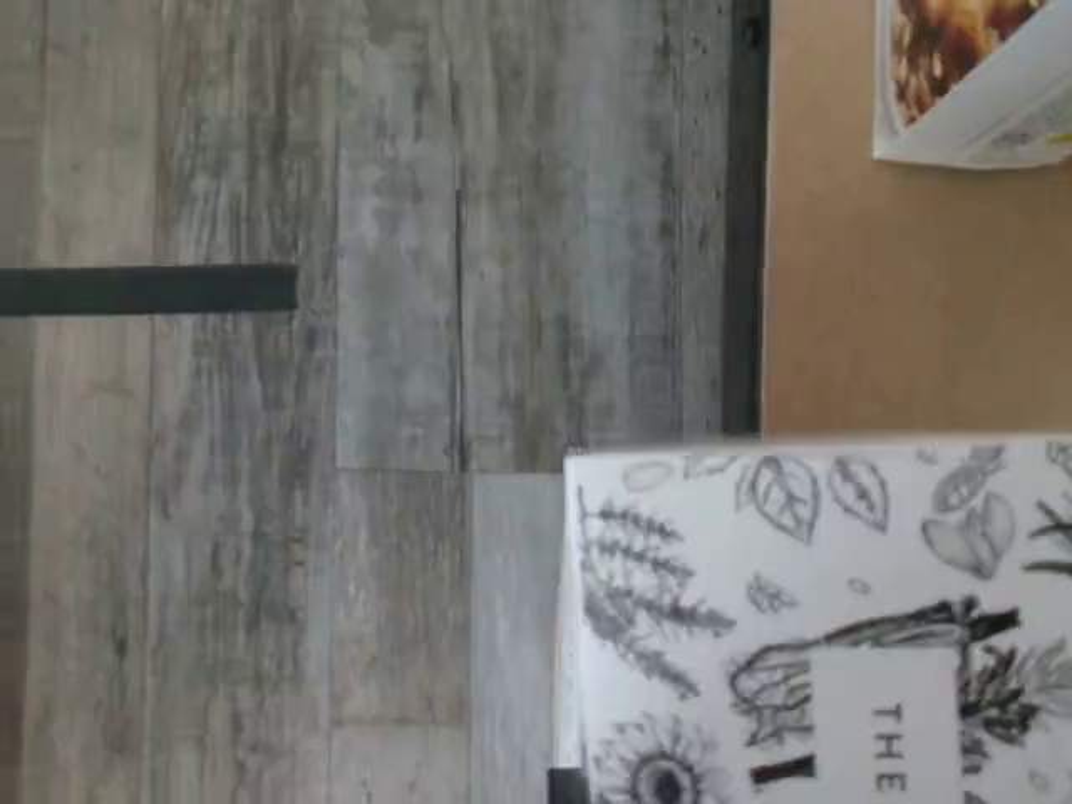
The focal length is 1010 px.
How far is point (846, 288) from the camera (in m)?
0.319
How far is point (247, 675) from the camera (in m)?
0.391
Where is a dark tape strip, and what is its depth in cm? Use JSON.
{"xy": [191, 288], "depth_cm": 39.7}
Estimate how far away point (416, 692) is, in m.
0.390
